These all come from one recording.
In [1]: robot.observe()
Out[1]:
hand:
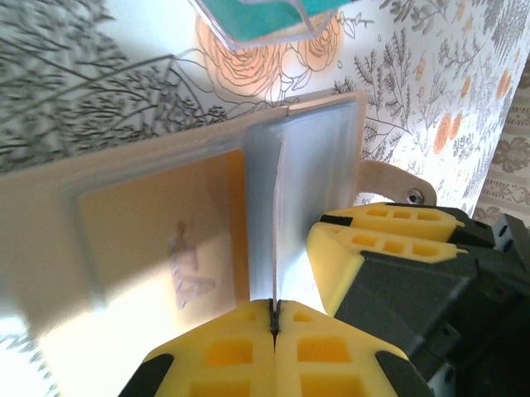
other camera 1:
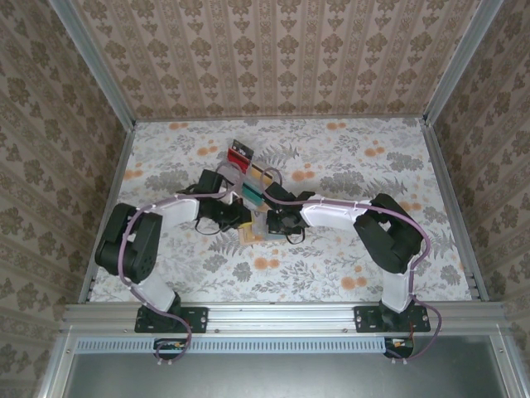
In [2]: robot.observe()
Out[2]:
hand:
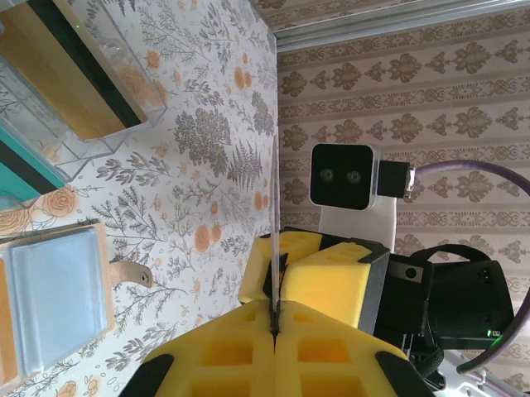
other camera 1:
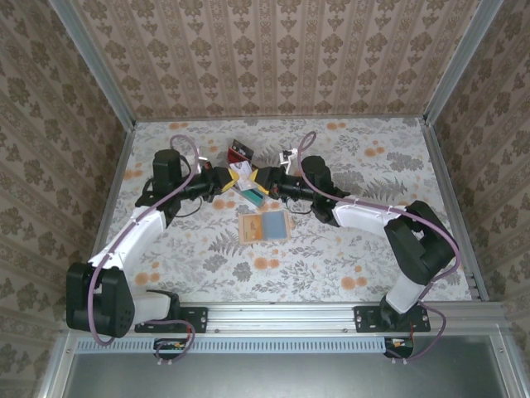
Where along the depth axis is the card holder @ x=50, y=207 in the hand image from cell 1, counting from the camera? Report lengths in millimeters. 78
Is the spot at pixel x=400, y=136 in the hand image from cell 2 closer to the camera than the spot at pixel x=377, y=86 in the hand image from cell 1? no
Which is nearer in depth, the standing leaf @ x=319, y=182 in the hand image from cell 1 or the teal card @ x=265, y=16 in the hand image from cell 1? teal card
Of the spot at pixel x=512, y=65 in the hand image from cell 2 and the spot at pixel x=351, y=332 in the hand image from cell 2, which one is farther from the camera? spot at pixel x=512, y=65 in the hand image from cell 2
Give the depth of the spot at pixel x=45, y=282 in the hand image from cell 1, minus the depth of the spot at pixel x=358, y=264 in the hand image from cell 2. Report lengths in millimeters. -54
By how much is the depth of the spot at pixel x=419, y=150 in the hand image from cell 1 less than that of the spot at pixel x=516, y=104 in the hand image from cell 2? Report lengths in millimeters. 399
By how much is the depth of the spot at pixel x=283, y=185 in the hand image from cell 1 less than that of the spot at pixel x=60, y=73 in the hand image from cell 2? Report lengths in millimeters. 59
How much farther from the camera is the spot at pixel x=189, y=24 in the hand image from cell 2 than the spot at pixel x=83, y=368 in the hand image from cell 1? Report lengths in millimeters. 341
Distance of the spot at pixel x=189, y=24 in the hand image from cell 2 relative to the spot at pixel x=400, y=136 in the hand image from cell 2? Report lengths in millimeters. 530
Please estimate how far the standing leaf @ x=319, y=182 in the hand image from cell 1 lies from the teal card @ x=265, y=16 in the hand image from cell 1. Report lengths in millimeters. 85
